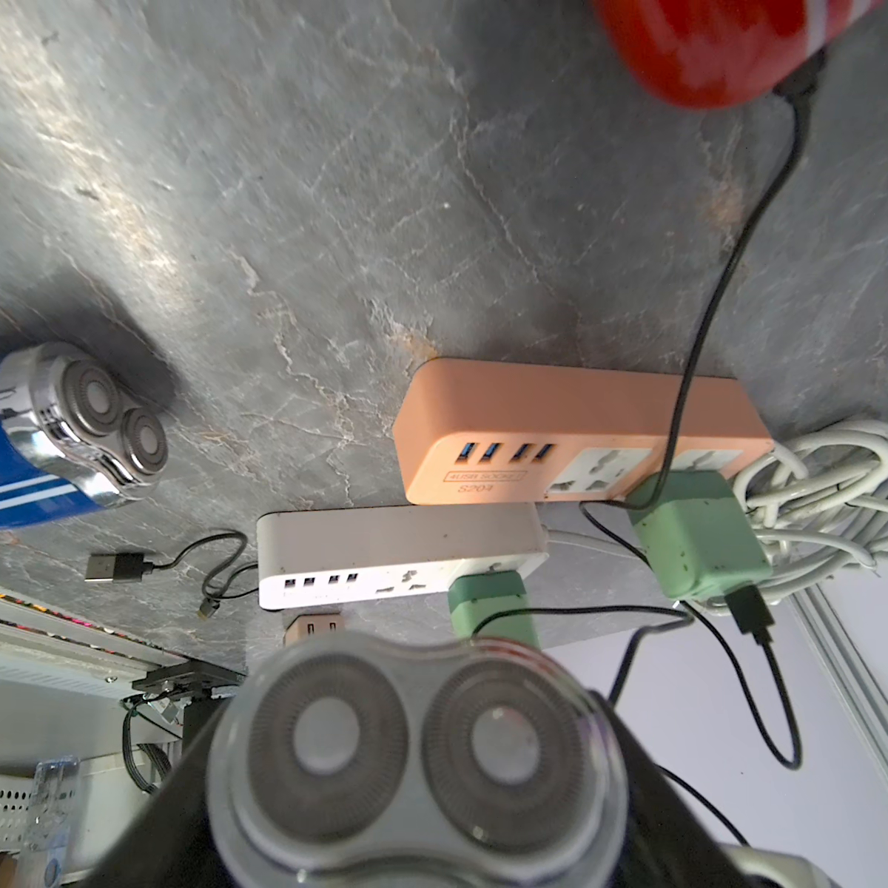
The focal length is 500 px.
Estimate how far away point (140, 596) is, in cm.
31.0
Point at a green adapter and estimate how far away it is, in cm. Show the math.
Location: (700, 544)
Edges: (647, 557), (744, 514)
Size in the image = √((744 − 647)² + (557 − 514)²) = 106 px
Real size ≈ 4.4 cm
Depth = focal length × real size ÷ size in the image = 500 × 4.4 ÷ 106 = 20.8 cm
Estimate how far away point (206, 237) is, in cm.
12.9
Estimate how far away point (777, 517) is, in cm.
33.9
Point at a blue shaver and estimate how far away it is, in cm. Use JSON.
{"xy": [15, 442], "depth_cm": 13.0}
